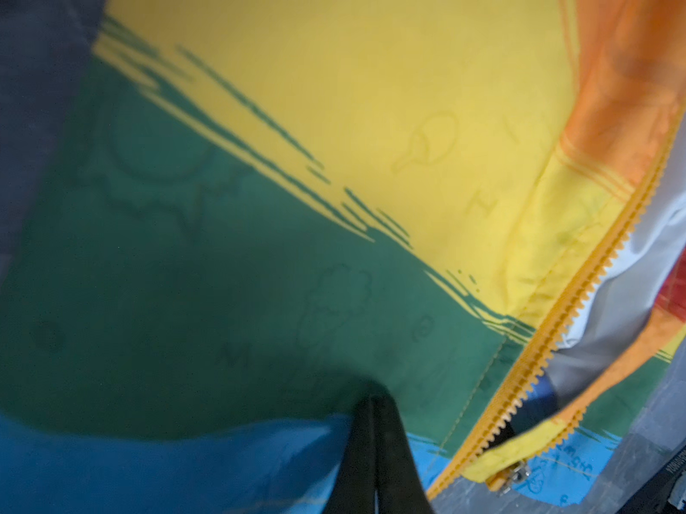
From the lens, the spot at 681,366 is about 21.5 cm away.
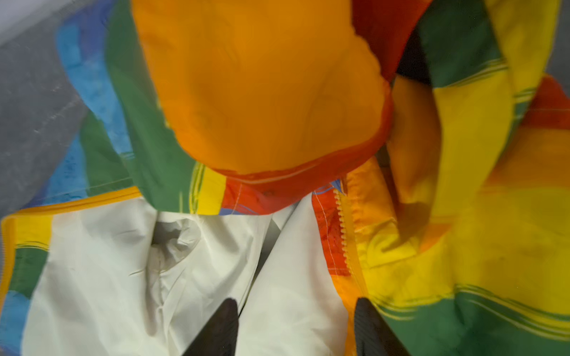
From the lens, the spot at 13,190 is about 31.8 cm away.
